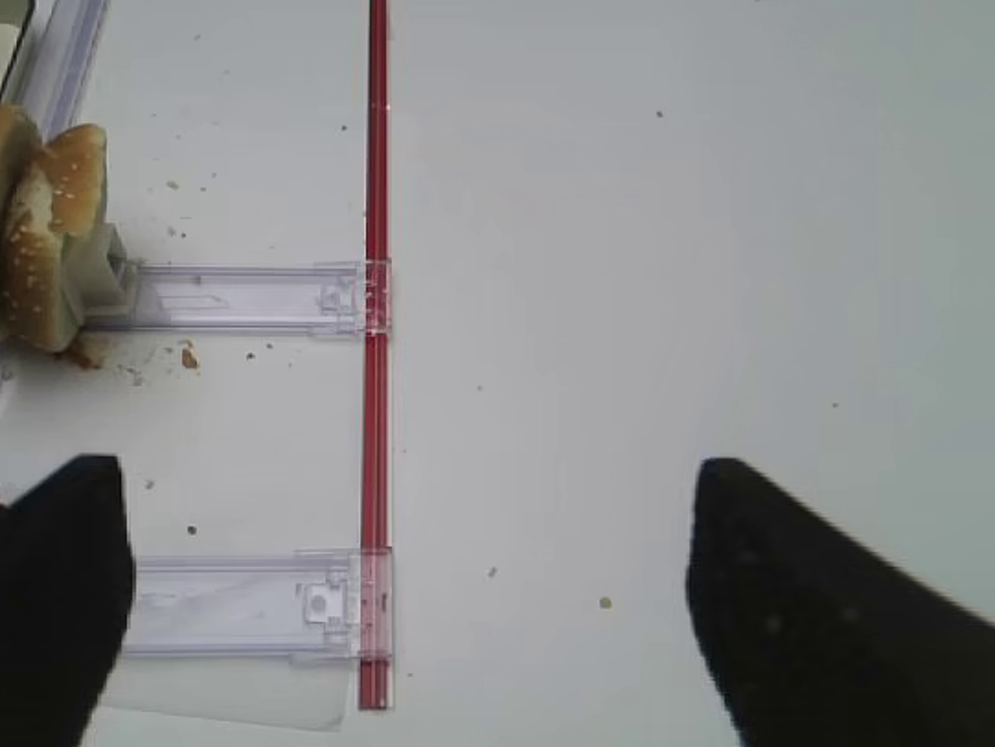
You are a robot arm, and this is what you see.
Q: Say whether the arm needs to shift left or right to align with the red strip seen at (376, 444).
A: Left.
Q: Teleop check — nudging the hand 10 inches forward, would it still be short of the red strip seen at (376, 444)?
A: No.
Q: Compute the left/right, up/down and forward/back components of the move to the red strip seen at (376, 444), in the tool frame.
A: Left 0.5 inches; down 4.9 inches; forward 8.6 inches.
